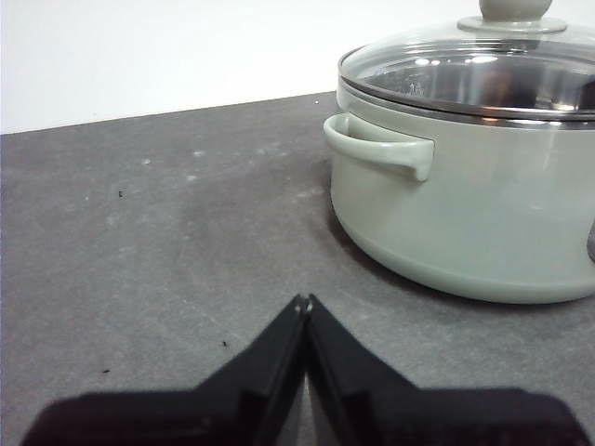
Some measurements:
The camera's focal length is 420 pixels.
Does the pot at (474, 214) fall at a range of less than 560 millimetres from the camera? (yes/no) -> yes
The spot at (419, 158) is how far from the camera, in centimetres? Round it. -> 24 centimetres
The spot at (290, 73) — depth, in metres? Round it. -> 0.75 metres
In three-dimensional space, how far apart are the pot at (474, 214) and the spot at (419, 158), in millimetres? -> 46 millimetres
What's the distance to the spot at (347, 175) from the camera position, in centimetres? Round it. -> 30 centimetres
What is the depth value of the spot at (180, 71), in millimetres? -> 690 millimetres
